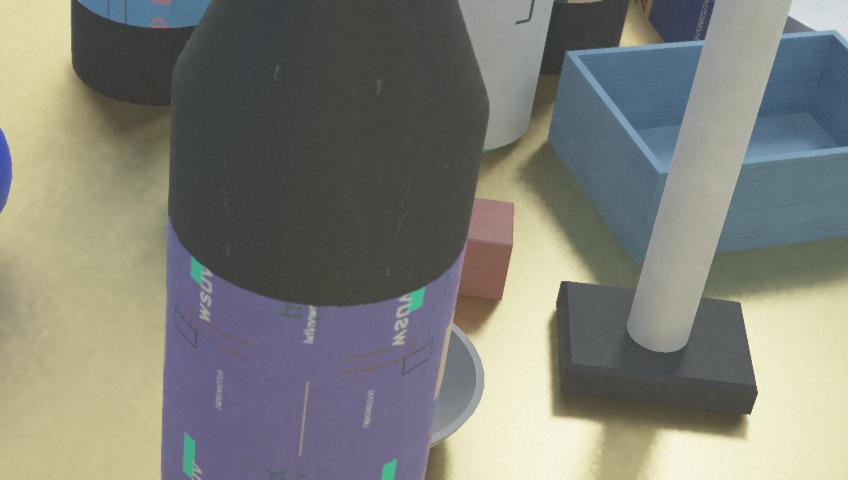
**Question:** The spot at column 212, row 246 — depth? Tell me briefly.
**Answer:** About 35.7 centimetres from the camera.

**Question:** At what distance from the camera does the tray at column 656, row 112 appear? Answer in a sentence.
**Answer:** I'd estimate 70.7 centimetres.

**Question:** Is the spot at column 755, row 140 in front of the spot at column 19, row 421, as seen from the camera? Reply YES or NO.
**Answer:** NO

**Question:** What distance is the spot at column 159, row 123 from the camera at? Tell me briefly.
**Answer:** Roughly 67.0 centimetres.

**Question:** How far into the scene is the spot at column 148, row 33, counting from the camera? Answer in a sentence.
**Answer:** That's 65.8 centimetres.

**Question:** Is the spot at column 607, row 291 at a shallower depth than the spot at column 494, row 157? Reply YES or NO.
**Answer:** YES

